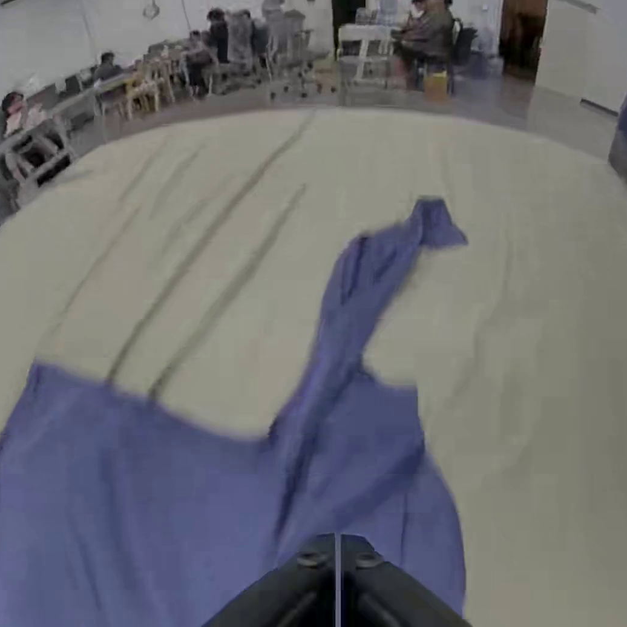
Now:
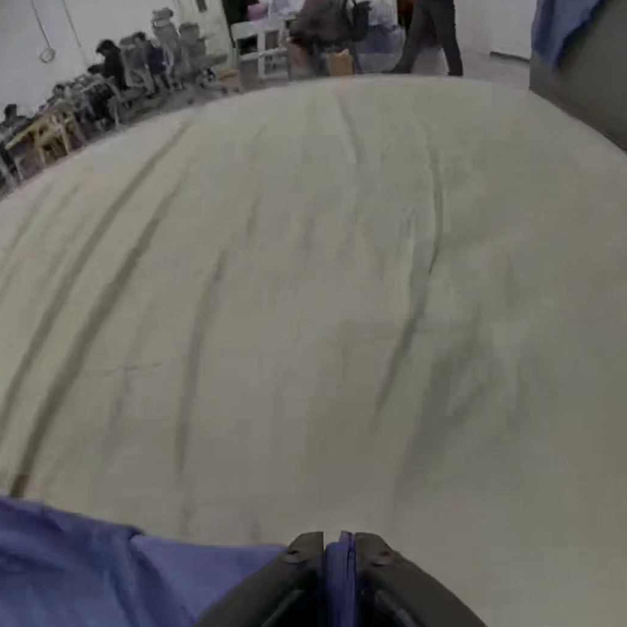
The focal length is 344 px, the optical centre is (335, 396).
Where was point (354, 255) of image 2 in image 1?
[441, 293]
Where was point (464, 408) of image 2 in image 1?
[496, 419]
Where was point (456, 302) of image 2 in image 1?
[506, 346]
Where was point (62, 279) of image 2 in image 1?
[186, 243]
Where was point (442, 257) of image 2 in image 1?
[503, 309]
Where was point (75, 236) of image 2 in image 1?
[196, 207]
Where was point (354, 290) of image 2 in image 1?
[437, 320]
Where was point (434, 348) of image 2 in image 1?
[484, 374]
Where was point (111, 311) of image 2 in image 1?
[240, 286]
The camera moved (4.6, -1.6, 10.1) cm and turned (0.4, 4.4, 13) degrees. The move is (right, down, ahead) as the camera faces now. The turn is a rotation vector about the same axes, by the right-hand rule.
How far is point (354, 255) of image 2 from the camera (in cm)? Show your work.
In image 1: (441, 293)
Lens distortion: too large to triangulate
Depth ≈ 27.7 cm
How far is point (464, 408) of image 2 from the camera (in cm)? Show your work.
In image 1: (496, 419)
Lens distortion: too large to triangulate
Depth ≈ 20.5 cm
